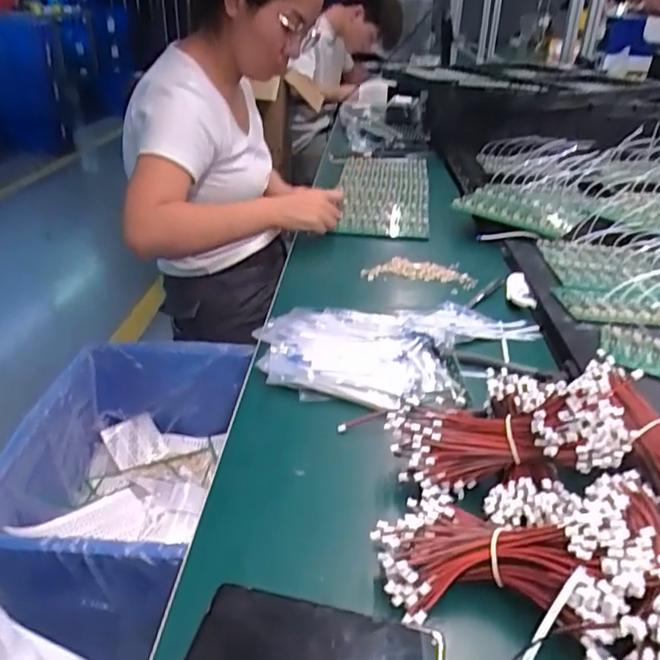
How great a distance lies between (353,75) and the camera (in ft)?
6.557

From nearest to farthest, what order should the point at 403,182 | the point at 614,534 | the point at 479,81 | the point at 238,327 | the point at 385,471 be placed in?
the point at 614,534, the point at 385,471, the point at 238,327, the point at 403,182, the point at 479,81

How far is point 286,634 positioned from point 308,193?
70.4cm

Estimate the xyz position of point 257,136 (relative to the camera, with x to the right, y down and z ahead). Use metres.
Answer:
(-0.133, -0.352, 1.049)

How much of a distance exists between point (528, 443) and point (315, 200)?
1.903ft

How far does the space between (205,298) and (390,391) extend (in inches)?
22.29

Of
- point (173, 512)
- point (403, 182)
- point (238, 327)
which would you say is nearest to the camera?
point (173, 512)

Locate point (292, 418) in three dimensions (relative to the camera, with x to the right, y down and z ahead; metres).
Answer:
(-0.036, 0.086, 0.560)

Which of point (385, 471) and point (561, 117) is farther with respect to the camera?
point (561, 117)

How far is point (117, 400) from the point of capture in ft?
3.113

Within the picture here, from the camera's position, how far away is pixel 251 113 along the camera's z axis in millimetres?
1055

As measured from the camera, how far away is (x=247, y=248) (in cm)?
103.1

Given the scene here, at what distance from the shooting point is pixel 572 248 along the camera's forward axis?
85.5 cm

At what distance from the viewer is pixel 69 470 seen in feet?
2.744

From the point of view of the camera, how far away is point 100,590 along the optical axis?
59.8cm

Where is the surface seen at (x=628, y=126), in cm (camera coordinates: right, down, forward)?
(64.7, -44.1, 124.5)

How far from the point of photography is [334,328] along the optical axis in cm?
67.2

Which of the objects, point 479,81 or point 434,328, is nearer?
point 434,328

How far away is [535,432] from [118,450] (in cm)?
70.7

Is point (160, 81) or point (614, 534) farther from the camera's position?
point (160, 81)

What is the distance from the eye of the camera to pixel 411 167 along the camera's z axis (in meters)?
1.228

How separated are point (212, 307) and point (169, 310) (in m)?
0.103

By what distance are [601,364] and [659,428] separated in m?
0.071
